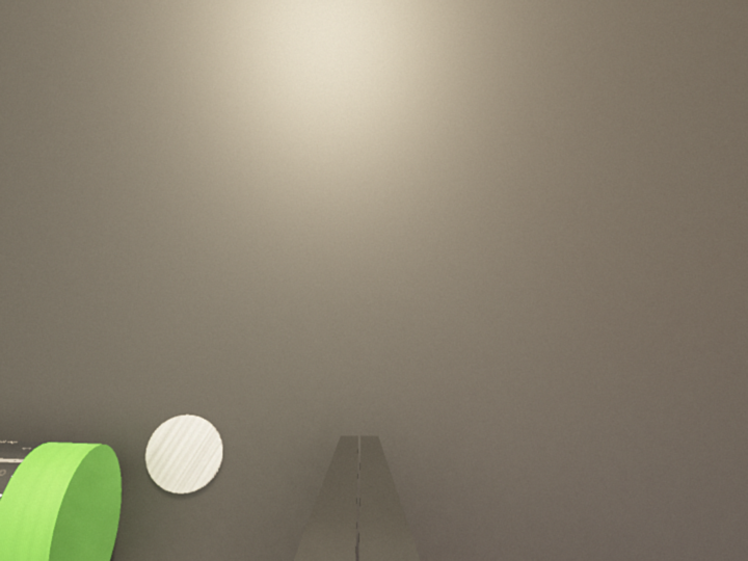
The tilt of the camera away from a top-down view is 14 deg.
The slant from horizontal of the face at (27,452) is 65 deg.
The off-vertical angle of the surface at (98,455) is 0 deg.
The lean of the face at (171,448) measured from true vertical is 90 deg.
